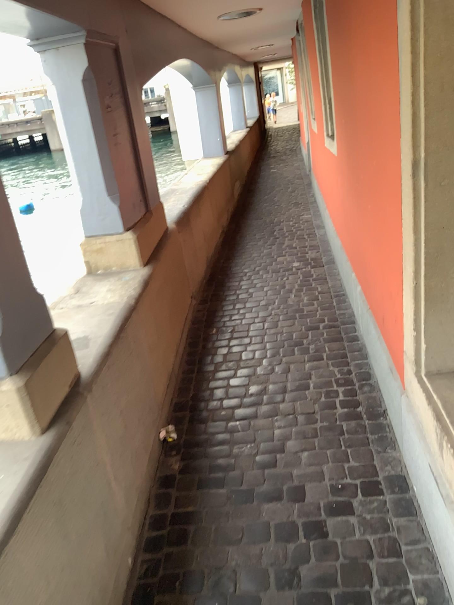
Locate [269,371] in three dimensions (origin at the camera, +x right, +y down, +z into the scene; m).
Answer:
(0.24, 0.42, 2.80)

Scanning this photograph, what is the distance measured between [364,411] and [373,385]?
21 centimetres

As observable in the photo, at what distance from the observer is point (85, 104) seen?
2389 millimetres

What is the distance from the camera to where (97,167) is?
2500 millimetres

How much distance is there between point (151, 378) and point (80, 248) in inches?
32.2

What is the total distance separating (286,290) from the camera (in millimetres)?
3805

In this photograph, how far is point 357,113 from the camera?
7.39 ft

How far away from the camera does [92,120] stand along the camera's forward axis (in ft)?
7.99

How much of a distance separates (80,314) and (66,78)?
43.1 inches

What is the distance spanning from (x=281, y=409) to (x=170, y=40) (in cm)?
313

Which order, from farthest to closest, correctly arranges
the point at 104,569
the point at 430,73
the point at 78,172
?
the point at 78,172 > the point at 104,569 > the point at 430,73

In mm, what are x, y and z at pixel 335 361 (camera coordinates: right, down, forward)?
(603, 361, 2775)

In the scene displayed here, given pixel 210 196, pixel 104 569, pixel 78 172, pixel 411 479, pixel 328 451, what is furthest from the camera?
pixel 210 196

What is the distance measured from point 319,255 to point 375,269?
220 cm

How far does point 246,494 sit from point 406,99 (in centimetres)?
151

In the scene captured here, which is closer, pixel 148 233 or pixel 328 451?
pixel 328 451

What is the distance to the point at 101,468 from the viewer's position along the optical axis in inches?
64.8

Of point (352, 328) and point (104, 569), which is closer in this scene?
point (104, 569)

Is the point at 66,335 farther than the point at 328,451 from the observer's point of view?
No

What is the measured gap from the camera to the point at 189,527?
1886mm

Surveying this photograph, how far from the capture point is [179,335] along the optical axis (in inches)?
124

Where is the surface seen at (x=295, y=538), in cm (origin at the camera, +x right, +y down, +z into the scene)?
(24, 85, 176)

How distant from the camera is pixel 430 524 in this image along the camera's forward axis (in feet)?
5.43
